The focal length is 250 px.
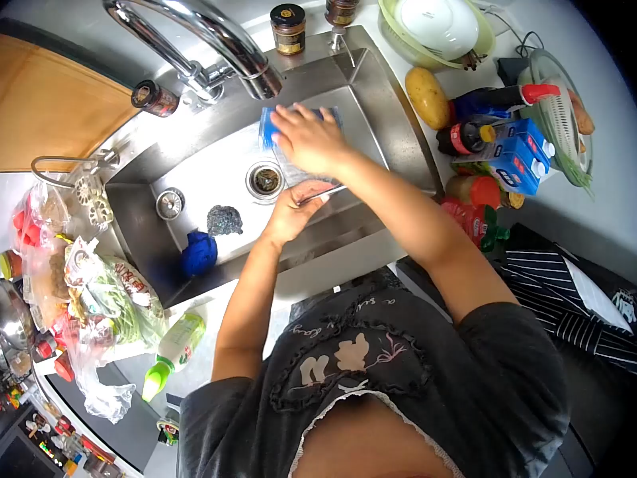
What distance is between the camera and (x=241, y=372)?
291 mm

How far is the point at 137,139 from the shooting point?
0.407 meters

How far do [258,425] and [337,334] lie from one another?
0.558ft

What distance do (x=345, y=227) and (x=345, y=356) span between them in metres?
0.360

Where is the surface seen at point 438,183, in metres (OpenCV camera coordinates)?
(0.262, -0.121, 0.477)

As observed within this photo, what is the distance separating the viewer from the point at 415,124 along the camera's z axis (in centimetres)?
45.3

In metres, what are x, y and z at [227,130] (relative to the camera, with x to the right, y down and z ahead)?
(-0.224, -0.282, 0.550)

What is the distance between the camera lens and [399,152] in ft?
1.838

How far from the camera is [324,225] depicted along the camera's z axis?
0.618 meters

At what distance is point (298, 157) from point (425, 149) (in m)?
0.311

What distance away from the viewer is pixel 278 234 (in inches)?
14.58

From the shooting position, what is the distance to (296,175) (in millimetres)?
372

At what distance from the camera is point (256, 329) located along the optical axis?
338 mm

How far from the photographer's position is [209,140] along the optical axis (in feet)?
1.745

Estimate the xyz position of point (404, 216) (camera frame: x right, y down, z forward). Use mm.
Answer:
(109, -29, 293)
